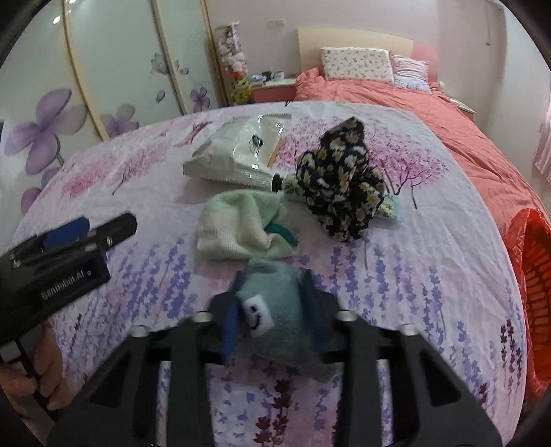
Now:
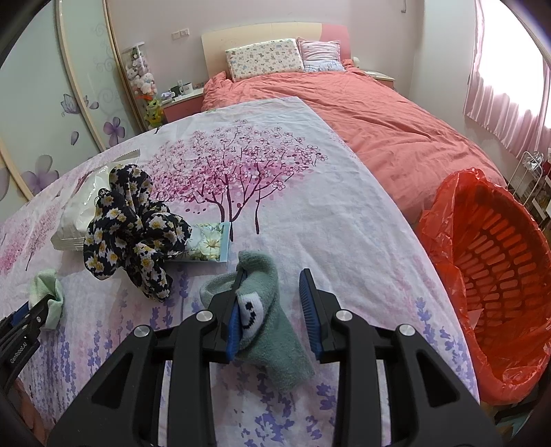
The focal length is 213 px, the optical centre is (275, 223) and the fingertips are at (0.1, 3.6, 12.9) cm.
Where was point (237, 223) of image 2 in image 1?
[400, 197]
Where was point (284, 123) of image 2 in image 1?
[412, 133]
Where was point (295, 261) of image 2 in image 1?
[443, 234]
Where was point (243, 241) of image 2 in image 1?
[407, 211]
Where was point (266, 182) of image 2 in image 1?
[413, 174]
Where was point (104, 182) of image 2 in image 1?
[255, 129]
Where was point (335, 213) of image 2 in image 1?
[461, 209]
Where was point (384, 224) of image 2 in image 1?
[488, 226]
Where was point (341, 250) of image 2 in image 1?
[467, 235]
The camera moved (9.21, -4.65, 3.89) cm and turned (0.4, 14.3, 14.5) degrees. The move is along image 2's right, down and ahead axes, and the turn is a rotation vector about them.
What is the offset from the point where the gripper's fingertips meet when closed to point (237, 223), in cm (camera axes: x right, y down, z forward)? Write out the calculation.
In image 1: (400, 197)
Lens distortion: too large to triangulate
Depth ≈ 16.2 cm
Right of the camera = (x - centre x) * depth / focal length = (237 - 275) * 16.2 / 213 = -2.9 cm
Down from the camera = (y - centre y) * depth / focal length = (223 - 223) * 16.2 / 213 = 0.0 cm
From the fingertips = (right, down, depth) - fingertips = (-2.9, 0.0, 16.2) - (0.1, 3.6, 12.9) = (-3.0, -3.6, 3.3) cm
If I closed now, would that point be between the fingertips? no
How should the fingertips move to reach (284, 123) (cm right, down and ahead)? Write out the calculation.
In image 1: (412, 133)
Lens distortion: too large to triangulate
Depth ≈ 26.9 cm
Right of the camera ≈ 1.3 cm
Down from the camera ≈ -13.7 cm
From the fingertips = (right, down, depth) - fingertips = (1.3, -13.7, 26.9) - (0.1, 3.6, 12.9) = (1.2, -17.3, 14.0) cm
If I closed now, would that point be between the fingertips? no
